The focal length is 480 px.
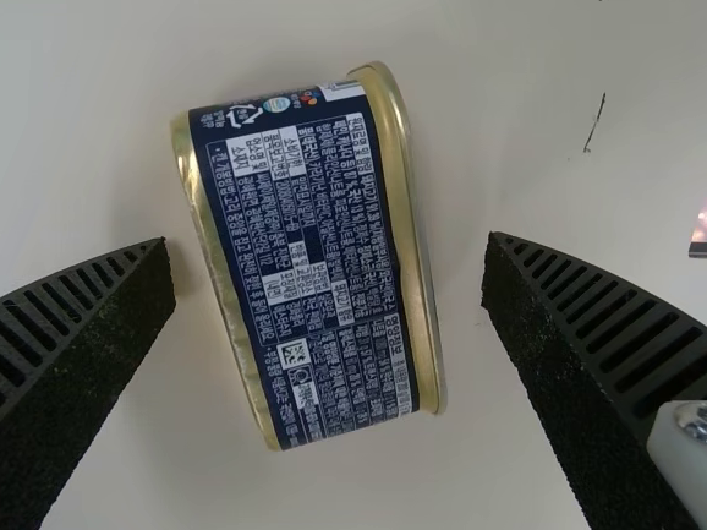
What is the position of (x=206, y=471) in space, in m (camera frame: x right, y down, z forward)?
(-0.057, 0.080, 0.186)

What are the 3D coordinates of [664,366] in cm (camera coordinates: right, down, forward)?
(4.8, 1.6, 7.3)

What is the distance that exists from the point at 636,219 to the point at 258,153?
17.8cm

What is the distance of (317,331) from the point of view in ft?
0.387

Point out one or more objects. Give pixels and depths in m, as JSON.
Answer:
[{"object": "can", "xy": [312, 276], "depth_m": 0.113}]

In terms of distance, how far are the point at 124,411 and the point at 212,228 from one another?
0.102 metres

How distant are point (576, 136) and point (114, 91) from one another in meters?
0.165

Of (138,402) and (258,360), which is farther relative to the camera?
(138,402)

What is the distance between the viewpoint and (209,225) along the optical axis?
105 mm

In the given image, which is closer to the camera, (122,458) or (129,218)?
(129,218)

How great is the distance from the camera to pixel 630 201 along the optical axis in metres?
0.203

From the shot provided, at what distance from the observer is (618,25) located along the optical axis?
0.579ft

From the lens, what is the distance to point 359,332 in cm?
12.1

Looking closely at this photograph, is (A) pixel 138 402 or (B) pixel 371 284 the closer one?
(B) pixel 371 284

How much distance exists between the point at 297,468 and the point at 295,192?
0.443 ft

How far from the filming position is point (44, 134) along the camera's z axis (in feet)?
0.455

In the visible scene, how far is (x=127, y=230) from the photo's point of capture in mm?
153

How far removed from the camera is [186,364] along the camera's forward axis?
0.171m
